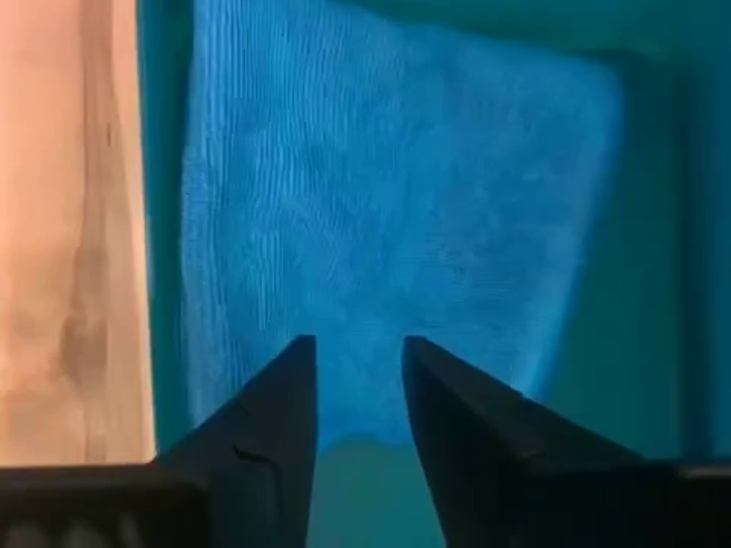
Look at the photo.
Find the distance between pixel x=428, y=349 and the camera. Approximately 10.0 cm.
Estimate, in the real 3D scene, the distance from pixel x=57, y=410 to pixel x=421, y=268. Approximately 15.0 cm.
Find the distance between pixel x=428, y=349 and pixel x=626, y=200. Approximately 13.2 cm.
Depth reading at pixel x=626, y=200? Approximately 19.2 cm.
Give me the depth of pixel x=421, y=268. Approximately 18.2 cm.
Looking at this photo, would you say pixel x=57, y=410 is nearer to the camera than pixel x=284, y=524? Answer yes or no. No.
